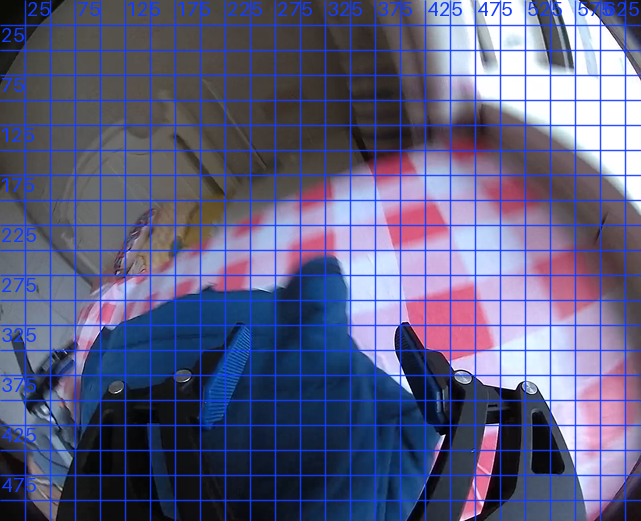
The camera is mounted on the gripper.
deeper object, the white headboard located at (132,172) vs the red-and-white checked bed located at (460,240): the white headboard
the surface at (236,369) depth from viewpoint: 9.5 cm
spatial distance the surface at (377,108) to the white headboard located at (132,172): 114.4 cm
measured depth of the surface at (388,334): 17.4 cm
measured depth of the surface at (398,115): 54.8 cm
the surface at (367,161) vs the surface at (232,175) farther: the surface at (232,175)
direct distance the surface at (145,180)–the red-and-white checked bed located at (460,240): 130.9 cm
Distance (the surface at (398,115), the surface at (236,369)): 67.9 cm
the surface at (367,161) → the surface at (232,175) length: 62.8 cm
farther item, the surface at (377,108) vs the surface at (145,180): the surface at (145,180)
